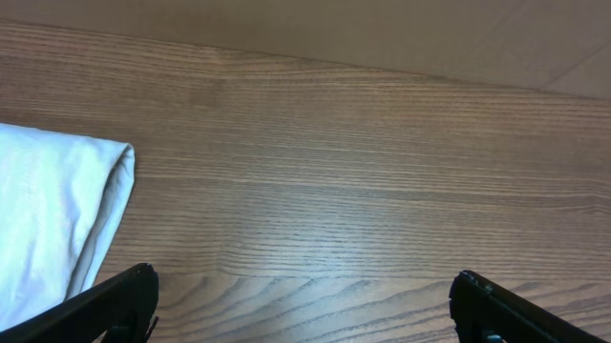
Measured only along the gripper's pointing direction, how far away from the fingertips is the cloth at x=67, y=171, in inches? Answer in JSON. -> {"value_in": 5.4}
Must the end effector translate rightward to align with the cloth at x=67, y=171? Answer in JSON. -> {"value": false}
